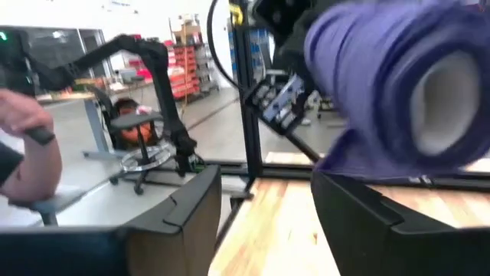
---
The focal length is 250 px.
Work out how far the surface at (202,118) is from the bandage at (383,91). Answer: 3.97 m
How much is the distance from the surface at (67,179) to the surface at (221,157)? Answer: 1.55 m
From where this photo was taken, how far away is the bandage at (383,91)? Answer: 0.06 m
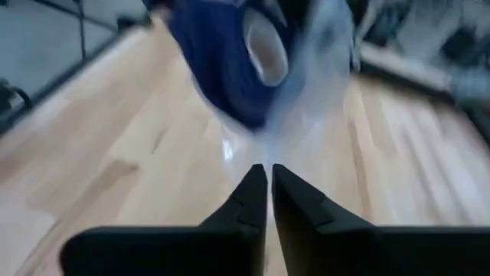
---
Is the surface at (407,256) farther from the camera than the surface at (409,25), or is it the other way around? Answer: The surface at (409,25)
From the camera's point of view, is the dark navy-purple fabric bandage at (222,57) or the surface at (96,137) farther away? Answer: The surface at (96,137)
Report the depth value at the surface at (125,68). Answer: 0.37 m
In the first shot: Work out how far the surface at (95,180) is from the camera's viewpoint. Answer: 2.36 m
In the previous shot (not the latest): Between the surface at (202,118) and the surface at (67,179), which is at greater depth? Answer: The surface at (202,118)
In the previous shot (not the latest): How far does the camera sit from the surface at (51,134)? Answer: 0.52 m
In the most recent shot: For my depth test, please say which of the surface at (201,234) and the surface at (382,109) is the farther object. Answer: The surface at (382,109)
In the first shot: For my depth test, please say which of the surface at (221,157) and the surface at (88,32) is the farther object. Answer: The surface at (88,32)
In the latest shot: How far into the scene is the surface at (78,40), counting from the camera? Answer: 1.46 m
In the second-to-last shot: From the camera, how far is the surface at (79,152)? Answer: 3.11 m
